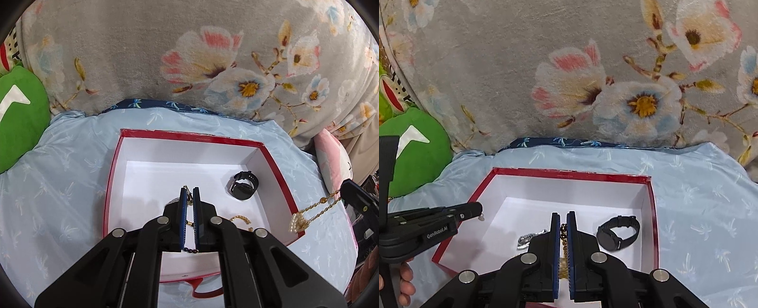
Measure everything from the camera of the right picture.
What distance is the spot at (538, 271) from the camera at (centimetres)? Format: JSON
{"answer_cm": 7.1}
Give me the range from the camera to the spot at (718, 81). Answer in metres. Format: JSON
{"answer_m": 0.320}
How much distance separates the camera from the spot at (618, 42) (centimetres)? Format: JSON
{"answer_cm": 33.2}
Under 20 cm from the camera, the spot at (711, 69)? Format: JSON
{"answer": false}
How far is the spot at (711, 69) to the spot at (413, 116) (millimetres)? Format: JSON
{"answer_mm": 883}
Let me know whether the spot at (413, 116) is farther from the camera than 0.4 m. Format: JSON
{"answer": true}
